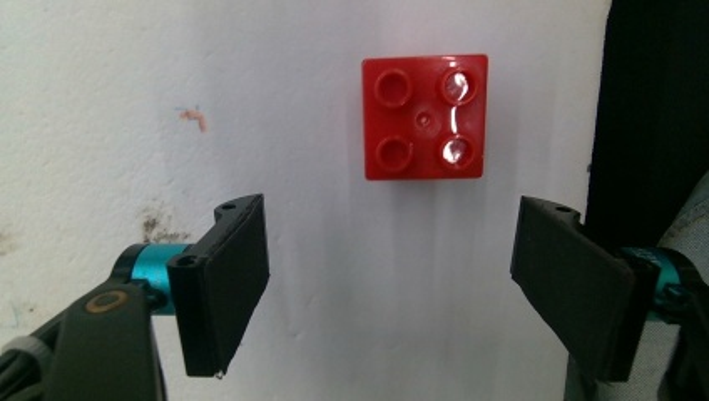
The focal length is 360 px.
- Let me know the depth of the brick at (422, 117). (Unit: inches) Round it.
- It's 4 inches away.
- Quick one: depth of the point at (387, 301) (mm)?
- Maybe 160 millimeters.
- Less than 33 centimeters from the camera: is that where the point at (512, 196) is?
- Yes.
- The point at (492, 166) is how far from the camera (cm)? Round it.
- Its depth is about 14 centimeters.
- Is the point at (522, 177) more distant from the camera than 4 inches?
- Yes.
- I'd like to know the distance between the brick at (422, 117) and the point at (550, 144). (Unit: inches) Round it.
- It comes to 3 inches.
